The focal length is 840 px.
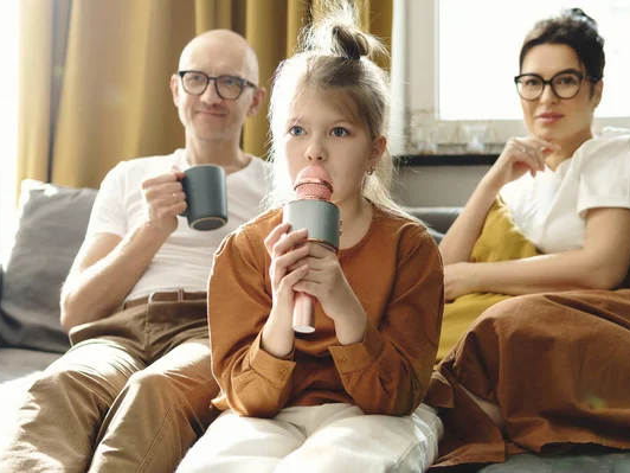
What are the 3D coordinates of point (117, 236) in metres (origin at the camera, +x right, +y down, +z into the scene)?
(-0.48, 0.00, 2.06)

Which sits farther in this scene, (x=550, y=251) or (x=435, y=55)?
(x=435, y=55)

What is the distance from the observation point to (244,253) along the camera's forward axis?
1.37 m

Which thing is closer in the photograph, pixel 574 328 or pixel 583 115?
pixel 574 328

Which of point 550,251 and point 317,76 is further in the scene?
point 550,251

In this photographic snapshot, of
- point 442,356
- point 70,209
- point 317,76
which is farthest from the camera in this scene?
point 70,209

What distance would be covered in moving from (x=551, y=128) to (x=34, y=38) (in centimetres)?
173

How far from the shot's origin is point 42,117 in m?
2.75

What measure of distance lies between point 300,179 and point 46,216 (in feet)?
4.75

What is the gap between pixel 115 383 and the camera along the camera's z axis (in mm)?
1578

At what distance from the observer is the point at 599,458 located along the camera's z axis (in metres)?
1.37

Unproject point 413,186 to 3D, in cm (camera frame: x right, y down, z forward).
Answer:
(31, -16, 265)

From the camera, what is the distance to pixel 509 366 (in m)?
1.44

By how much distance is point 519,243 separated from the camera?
185 cm

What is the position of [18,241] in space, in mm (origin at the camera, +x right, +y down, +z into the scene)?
(-828, 13, 2354)

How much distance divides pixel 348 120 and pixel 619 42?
65.6 inches

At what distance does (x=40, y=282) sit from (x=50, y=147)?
687mm

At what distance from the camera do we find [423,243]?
1373mm

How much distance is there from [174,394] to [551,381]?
2.12ft

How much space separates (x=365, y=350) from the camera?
3.94 feet

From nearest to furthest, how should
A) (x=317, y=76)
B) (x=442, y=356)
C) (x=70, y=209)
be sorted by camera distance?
(x=317, y=76) → (x=442, y=356) → (x=70, y=209)

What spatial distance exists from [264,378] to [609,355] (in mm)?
616

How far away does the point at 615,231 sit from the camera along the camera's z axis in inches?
67.5
